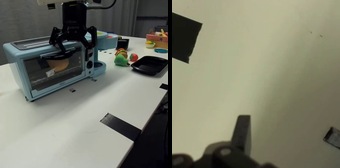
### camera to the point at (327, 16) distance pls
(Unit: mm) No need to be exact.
Estimated at 312 millimeters.

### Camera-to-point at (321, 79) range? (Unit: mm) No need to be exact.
That's 316 millimeters.

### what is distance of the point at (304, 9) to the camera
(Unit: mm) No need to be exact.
The camera is 315 millimeters from the point at (304, 9).

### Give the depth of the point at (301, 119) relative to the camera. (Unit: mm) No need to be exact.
I'd estimate 320 millimeters.

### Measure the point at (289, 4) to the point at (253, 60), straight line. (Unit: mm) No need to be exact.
Just about 77 millimeters.

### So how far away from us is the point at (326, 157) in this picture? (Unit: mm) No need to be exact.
That's 319 millimeters.

